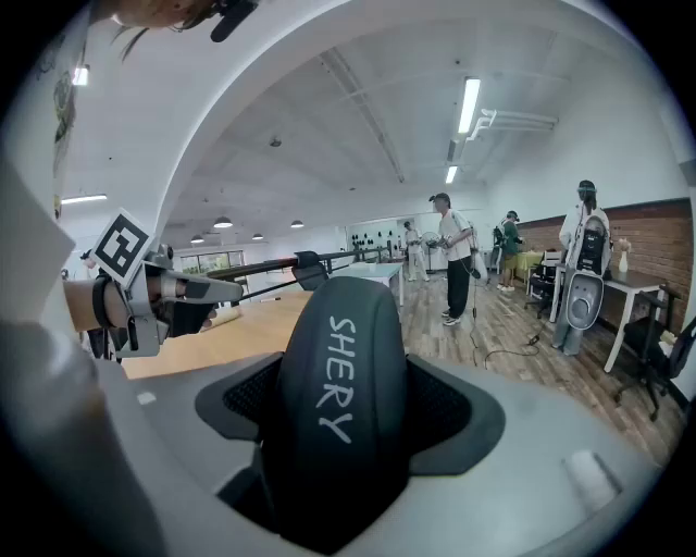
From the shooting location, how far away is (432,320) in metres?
2.08

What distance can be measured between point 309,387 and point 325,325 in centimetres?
3.4

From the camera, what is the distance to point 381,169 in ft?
14.87

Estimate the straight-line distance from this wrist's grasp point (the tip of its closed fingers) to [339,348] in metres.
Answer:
0.03

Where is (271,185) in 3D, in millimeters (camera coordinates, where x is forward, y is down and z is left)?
(4443, -2769, 2344)

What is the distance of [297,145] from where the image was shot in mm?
3047

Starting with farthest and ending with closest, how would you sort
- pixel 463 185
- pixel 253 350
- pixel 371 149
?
pixel 463 185, pixel 371 149, pixel 253 350

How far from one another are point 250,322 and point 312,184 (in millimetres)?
5472

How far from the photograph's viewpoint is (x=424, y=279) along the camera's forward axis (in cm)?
448.8

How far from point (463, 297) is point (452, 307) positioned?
19.3 centimetres

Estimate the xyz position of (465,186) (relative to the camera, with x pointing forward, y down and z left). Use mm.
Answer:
(4212, -2848, -3852)

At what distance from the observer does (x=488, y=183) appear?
3568 millimetres

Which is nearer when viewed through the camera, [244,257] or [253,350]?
[253,350]

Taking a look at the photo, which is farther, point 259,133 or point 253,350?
point 259,133

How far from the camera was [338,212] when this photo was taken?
19.890ft

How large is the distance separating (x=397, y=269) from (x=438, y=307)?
1.15m

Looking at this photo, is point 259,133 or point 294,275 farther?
point 259,133

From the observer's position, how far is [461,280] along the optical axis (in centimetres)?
175.6

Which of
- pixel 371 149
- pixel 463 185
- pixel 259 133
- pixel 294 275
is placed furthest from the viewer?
pixel 463 185

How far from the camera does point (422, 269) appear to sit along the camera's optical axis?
4557 millimetres

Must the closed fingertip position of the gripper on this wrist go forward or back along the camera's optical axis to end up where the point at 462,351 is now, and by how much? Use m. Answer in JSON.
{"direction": "forward", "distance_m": 1.207}

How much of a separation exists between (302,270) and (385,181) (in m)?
5.34

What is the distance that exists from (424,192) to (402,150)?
2.12 m

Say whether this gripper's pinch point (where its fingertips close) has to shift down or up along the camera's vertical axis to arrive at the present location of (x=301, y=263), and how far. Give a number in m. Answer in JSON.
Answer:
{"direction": "up", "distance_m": 0.158}

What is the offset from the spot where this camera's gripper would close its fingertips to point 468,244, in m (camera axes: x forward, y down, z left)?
(1.564, -0.415, -1.453)

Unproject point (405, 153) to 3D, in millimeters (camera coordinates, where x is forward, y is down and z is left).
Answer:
(3503, -3099, -1495)

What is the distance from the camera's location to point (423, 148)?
3.20m
